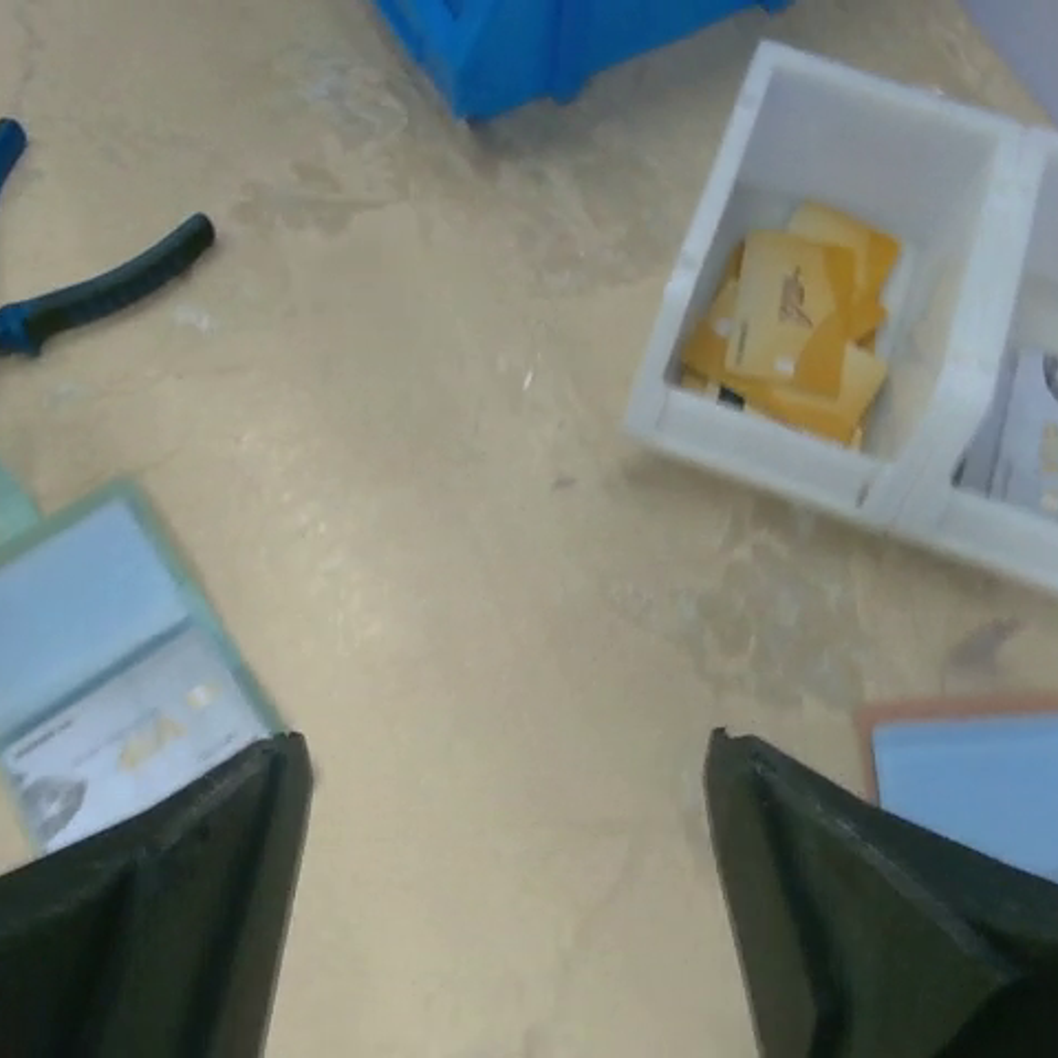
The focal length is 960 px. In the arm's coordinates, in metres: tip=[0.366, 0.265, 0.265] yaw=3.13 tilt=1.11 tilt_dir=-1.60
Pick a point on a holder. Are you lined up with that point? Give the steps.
Holder: at (89, 664)
Going straight down, the gripper lands at: (481, 862)
Error right in the image: about -0.159 m
Error up in the image: about 0.076 m
Image right, in the arm's axes = (cos(yaw), sin(yaw)) = (cos(3.13), sin(3.13)) = (-1.000, 0.012)
Image up, in the arm's axes = (-sin(yaw), cos(yaw)) = (-0.012, -1.000)
Move = error right * image right + error up * image up = -0.159 * (-1.000, 0.012) + 0.076 * (-0.012, -1.000) = (0.158, -0.078) m
Target = tip + move = (0.366, 0.265) + (0.158, -0.078) = (0.524, 0.187) m
Length of the move = sqrt(0.158^2 + (-0.078)^2) = 0.176 m
Lined up (within 0.02 m)? 0.176 >= 0.02, so no
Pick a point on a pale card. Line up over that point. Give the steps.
Pale card: at (133, 739)
Going straight down, the gripper lands at: (481, 862)
Error right in the image: about -0.137 m
Error up in the image: about 0.045 m
Image right, in the arm's axes = (cos(yaw), sin(yaw)) = (cos(3.13), sin(3.13)) = (-1.000, 0.012)
Image up, in the arm's axes = (-sin(yaw), cos(yaw)) = (-0.012, -1.000)
Move = error right * image right + error up * image up = -0.137 * (-1.000, 0.012) + 0.045 * (-0.012, -1.000) = (0.136, -0.047) m
Target = tip + move = (0.366, 0.265) + (0.136, -0.047) = (0.502, 0.218) m
Length of the move = sqrt(0.136^2 + (-0.047)^2) = 0.144 m
Lined up before moving (within 0.02 m)? 0.144 >= 0.02, so no
